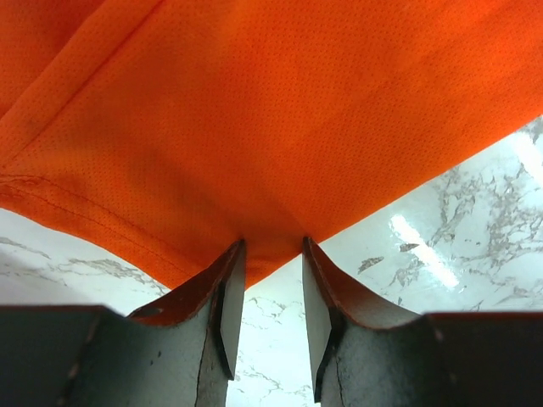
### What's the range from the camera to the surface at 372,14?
Around 9.7 cm.

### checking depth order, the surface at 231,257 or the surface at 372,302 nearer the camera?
The surface at 372,302.

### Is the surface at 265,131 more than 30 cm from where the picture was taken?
No.

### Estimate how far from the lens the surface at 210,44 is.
Around 10.1 cm.

